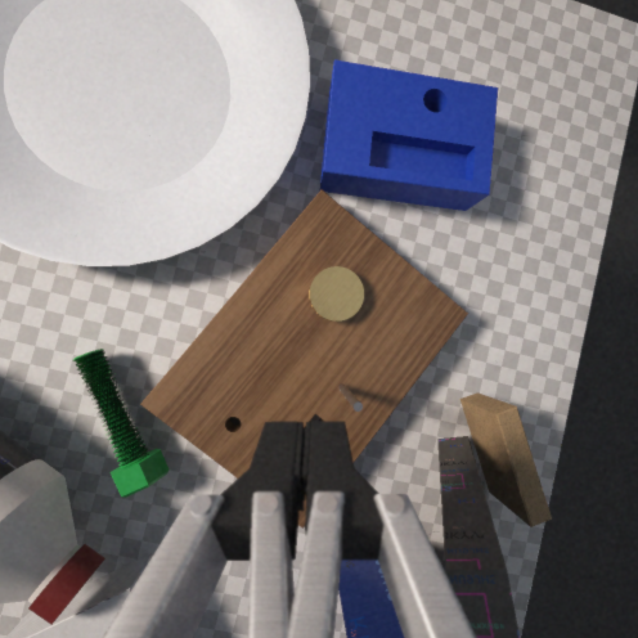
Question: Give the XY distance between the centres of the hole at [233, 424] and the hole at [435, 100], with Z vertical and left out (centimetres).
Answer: approx. 21.4 centimetres

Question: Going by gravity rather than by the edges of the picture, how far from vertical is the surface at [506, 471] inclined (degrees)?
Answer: approx. 0 deg

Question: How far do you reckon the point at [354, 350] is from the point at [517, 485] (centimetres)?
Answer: approx. 11.2 centimetres

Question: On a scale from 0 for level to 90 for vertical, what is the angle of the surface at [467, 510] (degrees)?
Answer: approx. 90 deg

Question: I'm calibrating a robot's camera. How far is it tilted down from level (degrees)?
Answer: approx. 86 deg

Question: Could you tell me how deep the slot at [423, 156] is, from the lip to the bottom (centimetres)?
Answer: approx. 1.0 centimetres

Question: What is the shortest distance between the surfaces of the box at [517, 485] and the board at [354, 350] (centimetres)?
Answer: approx. 3.5 centimetres

